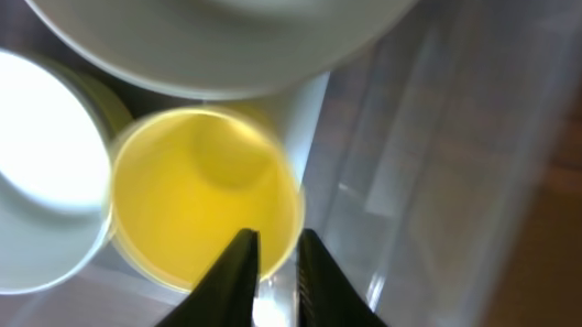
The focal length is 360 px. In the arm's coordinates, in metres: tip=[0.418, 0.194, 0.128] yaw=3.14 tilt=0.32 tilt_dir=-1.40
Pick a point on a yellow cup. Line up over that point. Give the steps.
Yellow cup: at (205, 184)
Where the gripper would land: (287, 162)
Offset right in the image ≈ -0.047 m
Offset up in the image ≈ -0.011 m
Image right, in the arm's axes = (cos(yaw), sin(yaw)) = (cos(3.14), sin(3.14)) = (-1.000, 0.002)
Image up, in the arm's axes = (-sin(yaw), cos(yaw)) = (-0.002, -1.000)
Move = offset right · image right + offset up · image up = -0.047 · (-1.000, 0.002) + (-0.011) · (-0.002, -1.000) = (0.047, 0.011) m
Target = tip + move = (0.418, 0.194) + (0.047, 0.011) = (0.465, 0.205) m
Length of the move = √(0.047² + 0.011²) = 0.048 m
Lined up to begin with (within 0.02 m)? 0.048 ≥ 0.02, so no
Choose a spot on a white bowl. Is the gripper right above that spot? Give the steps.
White bowl: at (19, 166)
Where the gripper would land: (287, 162)
Offset right in the image ≈ -0.163 m
Offset up in the image ≈ -0.003 m
Image right, in the arm's axes = (cos(yaw), sin(yaw)) = (cos(3.14), sin(3.14)) = (-1.000, 0.002)
Image up, in the arm's axes = (-sin(yaw), cos(yaw)) = (-0.002, -1.000)
Move = offset right · image right + offset up · image up = -0.163 · (-1.000, 0.002) + (-0.003) · (-0.002, -1.000) = (0.163, 0.003) m
Target = tip + move = (0.418, 0.194) + (0.163, 0.003) = (0.581, 0.197) m
Length of the move = √(0.163² + 0.003²) = 0.163 m
Lined up (within 0.02 m)? 0.163 ≥ 0.02, so no
